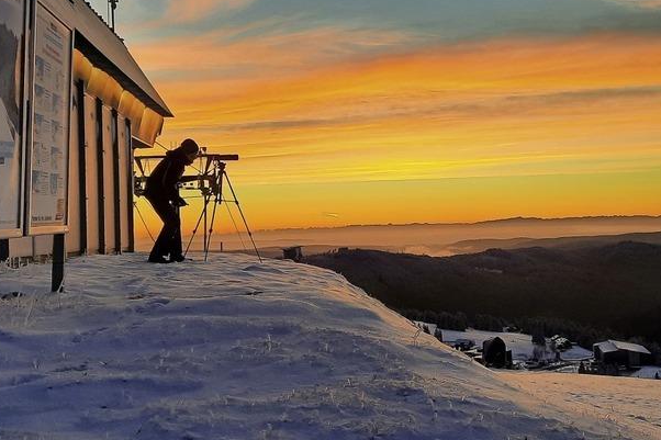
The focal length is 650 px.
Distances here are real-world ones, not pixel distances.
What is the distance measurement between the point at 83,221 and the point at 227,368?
1116cm

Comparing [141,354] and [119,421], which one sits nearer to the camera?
[119,421]

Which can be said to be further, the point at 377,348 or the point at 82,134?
the point at 82,134

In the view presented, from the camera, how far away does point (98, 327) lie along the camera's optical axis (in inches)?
227

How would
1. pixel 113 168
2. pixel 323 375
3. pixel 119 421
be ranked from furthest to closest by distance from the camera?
pixel 113 168 > pixel 323 375 > pixel 119 421

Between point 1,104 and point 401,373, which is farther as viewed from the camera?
point 1,104

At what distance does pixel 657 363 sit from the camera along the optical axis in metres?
71.4

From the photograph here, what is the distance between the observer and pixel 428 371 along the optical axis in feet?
16.4

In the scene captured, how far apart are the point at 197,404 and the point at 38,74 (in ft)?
16.2

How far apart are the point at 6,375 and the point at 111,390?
2.72ft

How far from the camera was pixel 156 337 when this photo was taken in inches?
213

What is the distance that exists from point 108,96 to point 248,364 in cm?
1329

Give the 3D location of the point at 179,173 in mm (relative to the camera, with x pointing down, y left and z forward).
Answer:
(-852, 2790, 12063)

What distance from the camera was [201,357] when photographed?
16.1 feet

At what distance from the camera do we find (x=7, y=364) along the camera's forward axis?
4.76m

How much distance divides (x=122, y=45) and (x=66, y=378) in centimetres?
1601

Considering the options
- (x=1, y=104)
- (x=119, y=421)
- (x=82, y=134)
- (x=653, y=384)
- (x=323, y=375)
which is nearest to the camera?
(x=119, y=421)

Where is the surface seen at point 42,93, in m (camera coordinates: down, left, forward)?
(-1.43, 3.26, 7.38)

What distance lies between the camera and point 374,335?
18.8 feet

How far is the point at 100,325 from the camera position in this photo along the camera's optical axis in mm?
5858

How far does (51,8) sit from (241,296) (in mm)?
4044

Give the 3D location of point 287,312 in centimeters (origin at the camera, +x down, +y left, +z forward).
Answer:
(89, 42, 631)

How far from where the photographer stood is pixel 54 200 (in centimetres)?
778
